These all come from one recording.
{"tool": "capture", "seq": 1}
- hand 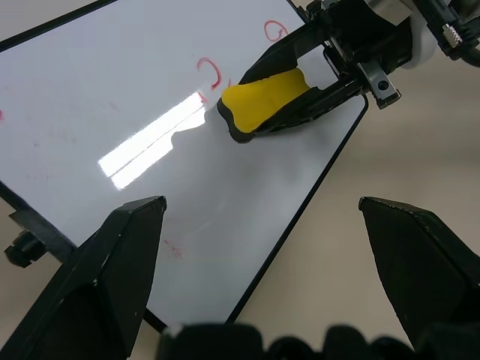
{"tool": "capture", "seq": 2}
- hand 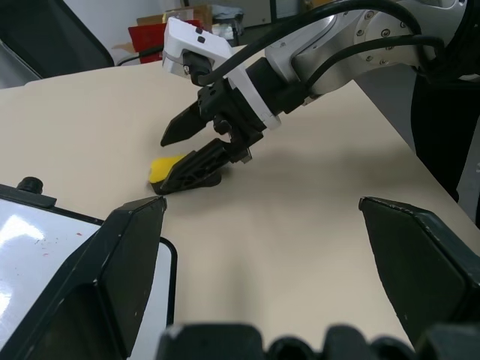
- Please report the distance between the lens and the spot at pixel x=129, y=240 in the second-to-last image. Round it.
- 3 in.
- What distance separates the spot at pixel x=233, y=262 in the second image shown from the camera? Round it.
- 9 in.
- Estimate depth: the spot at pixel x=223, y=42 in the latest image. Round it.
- 10 in.
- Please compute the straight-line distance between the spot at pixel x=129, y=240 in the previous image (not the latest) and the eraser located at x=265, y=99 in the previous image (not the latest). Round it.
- 6 in.
